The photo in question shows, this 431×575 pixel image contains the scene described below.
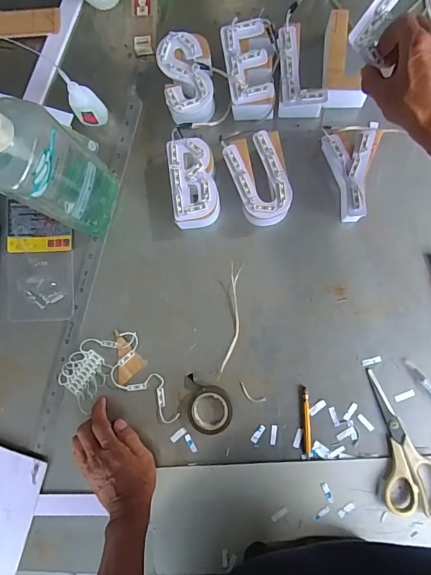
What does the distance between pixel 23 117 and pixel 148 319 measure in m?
0.29

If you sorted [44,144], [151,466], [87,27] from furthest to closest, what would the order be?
1. [87,27]
2. [151,466]
3. [44,144]

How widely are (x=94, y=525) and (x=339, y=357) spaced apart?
441mm

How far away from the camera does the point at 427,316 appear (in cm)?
52.7

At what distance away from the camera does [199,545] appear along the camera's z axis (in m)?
0.53

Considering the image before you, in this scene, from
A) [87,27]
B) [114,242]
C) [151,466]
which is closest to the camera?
[151,466]

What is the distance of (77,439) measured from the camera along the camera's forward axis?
521 millimetres

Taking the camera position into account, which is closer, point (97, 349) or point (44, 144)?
point (44, 144)

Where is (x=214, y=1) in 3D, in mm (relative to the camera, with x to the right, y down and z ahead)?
(-2, -426, 591)

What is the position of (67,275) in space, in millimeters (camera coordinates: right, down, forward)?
(-214, -17, 571)

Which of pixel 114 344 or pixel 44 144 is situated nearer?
pixel 44 144

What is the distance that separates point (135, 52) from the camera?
1.920ft

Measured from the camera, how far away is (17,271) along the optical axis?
572mm

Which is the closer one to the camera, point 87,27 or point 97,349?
point 97,349

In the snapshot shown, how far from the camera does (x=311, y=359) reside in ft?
1.75

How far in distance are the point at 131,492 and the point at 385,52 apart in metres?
0.59

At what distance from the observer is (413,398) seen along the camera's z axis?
0.52 meters

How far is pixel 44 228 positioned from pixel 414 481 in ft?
2.01

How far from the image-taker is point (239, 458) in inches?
21.00

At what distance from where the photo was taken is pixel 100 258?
0.57 metres

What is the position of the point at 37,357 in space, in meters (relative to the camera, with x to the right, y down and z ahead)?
(-0.257, 0.101, 0.570)

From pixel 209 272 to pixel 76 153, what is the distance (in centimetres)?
22.7

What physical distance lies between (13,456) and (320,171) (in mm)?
589
